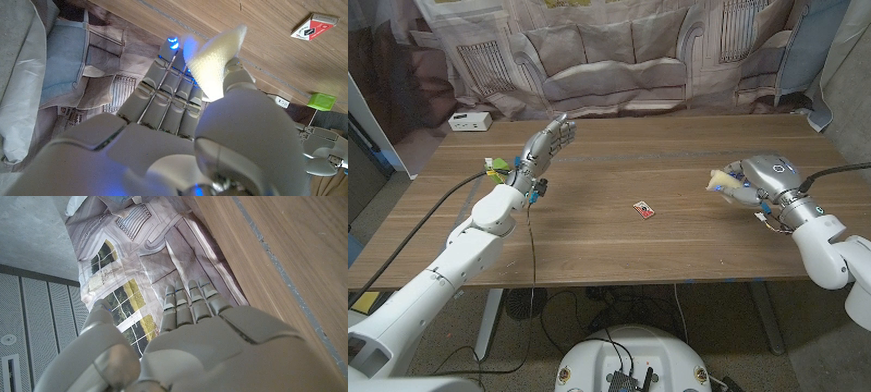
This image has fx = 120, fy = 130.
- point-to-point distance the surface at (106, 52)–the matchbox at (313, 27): 0.71 m
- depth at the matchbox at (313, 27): 0.21 m
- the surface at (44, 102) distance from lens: 0.56 m
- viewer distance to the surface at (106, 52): 0.60 m
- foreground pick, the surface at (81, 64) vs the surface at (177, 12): the surface at (177, 12)
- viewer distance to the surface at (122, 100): 0.62 m
